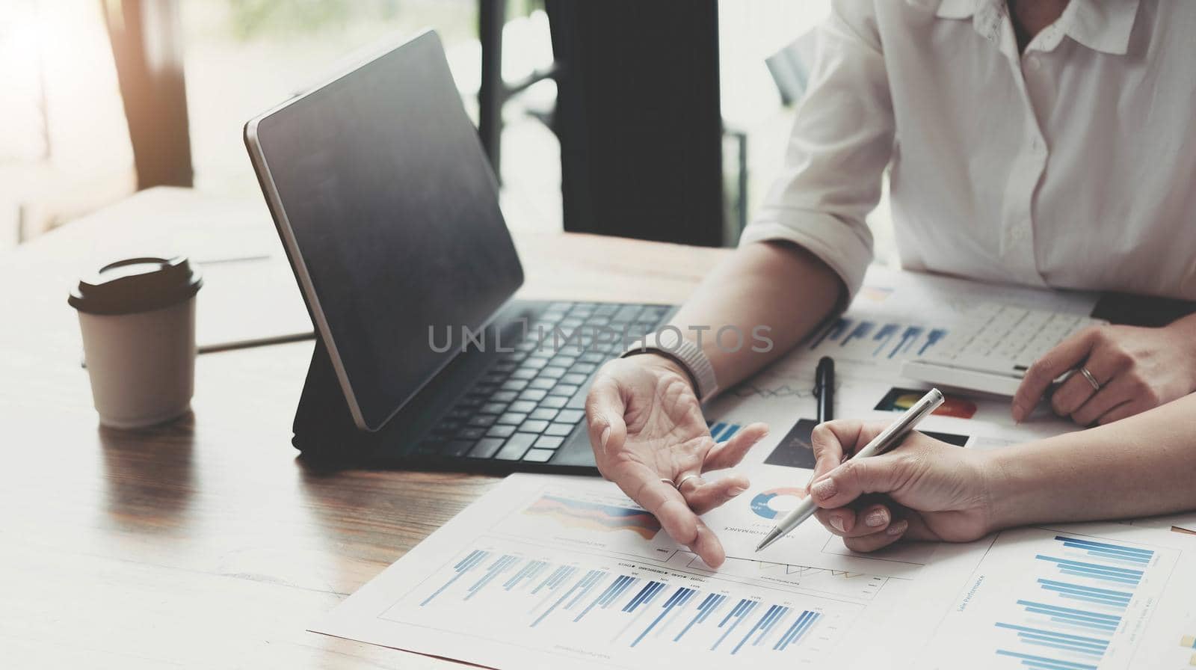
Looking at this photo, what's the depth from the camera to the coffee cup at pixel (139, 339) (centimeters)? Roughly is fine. 108 cm
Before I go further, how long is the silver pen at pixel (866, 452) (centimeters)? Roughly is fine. 13 cm
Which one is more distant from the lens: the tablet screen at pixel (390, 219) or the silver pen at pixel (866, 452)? The tablet screen
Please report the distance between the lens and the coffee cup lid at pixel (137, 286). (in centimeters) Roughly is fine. 107 cm
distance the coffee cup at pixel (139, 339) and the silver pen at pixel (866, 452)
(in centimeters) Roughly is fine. 47 cm
